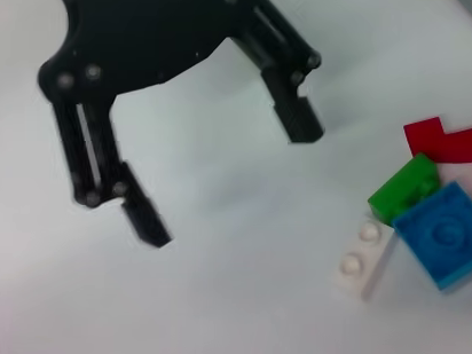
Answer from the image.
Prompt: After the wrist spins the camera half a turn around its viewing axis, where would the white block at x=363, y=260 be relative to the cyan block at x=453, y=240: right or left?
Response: right

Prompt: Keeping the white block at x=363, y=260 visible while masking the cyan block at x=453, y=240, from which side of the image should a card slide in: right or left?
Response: right

